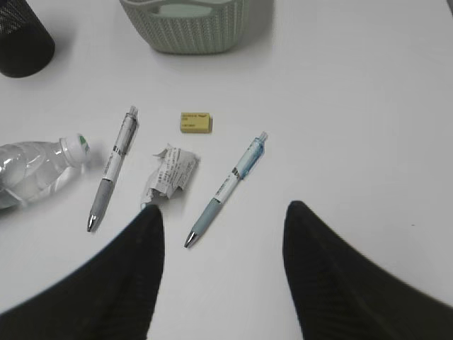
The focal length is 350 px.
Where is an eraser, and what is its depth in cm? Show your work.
Location: (194, 123)
Endpoints: (180, 122), (209, 122)
Size in pixels = 209 - 180 = 29 px
Physical size ≈ 3.2 cm
Distance from the camera = focal length · physical size / size in pixels = 350 · 3.2 / 29 = 38.6 cm
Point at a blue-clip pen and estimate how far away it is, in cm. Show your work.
Location: (255, 150)
Endpoints: (187, 247), (266, 134)
Size in pixels = √((266 - 187)² + (247 - 134)²) = 138 px
Physical size ≈ 14.4 cm
Distance from the camera = focal length · physical size / size in pixels = 350 · 14.4 / 138 = 36.5 cm
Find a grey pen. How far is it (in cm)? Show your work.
Location: (129, 127)
Endpoints: (90, 230), (136, 108)
Size in pixels = √((136 - 90)² + (230 - 108)²) = 130 px
Physical size ≈ 14.4 cm
Distance from the camera = focal length · physical size / size in pixels = 350 · 14.4 / 130 = 38.8 cm
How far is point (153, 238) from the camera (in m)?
0.105
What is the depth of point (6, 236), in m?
0.351
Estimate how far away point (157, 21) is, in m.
0.372
